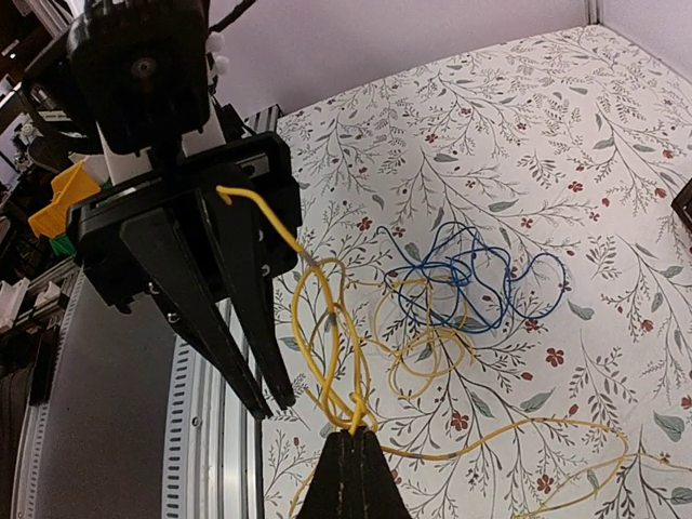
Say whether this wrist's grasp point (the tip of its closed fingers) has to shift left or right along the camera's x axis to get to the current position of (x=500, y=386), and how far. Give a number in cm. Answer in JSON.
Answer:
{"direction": "right", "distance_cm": 12.4}

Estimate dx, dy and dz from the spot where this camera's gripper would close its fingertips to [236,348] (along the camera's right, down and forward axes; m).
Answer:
(-0.036, -0.024, 0.015)

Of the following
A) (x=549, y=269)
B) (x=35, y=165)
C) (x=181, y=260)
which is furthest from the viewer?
(x=35, y=165)

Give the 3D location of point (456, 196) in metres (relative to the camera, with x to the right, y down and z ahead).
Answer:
(0.125, -0.070, 0.405)

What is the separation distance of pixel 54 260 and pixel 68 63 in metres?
3.63

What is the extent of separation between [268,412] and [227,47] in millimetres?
712

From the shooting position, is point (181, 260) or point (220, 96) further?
point (220, 96)

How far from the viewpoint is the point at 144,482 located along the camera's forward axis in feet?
1.07

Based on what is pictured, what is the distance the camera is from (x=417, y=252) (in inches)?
14.99

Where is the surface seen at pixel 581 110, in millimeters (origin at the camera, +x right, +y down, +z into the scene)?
(322, -202, 410)

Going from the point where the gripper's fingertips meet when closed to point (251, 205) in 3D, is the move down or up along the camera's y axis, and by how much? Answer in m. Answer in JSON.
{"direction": "up", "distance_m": 0.070}

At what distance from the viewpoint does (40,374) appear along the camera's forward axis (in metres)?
0.51

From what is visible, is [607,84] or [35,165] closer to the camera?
[607,84]

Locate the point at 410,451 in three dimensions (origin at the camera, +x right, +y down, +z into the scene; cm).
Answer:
(5.1, 15.8, 26.9)

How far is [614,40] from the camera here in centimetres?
47.8

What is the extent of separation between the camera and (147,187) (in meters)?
0.13

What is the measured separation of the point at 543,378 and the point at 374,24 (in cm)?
64.9

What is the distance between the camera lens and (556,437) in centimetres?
23.0

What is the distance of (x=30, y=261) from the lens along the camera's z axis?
2.39m

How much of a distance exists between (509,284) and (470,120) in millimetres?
269

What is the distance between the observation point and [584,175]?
35.3 centimetres

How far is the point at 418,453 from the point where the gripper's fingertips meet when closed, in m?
0.21

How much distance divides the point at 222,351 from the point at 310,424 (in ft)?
0.79

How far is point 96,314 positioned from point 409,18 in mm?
792

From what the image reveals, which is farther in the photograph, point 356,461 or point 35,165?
point 35,165

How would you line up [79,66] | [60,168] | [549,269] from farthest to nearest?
[60,168] → [549,269] → [79,66]

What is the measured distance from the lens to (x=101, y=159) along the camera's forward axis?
25.95 inches
